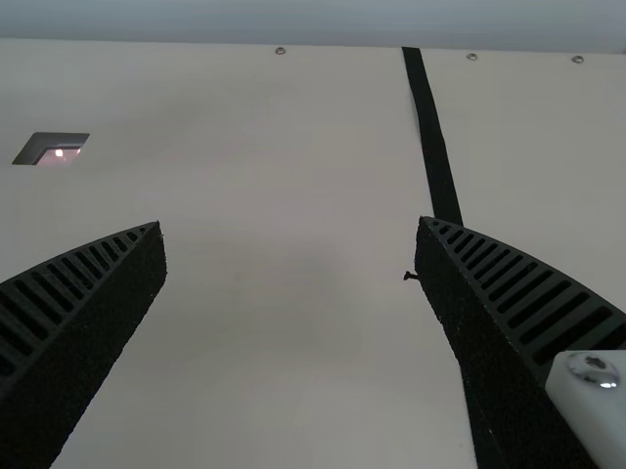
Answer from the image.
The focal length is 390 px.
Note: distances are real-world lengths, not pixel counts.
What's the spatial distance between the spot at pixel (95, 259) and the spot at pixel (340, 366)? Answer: around 209 mm
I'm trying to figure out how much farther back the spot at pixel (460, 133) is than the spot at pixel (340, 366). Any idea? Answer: around 151 mm
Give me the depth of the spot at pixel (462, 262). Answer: around 96 mm
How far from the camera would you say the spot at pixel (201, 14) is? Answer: around 538 mm
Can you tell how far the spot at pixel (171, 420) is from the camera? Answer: around 250 mm
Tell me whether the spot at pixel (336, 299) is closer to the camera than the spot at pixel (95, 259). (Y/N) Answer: N
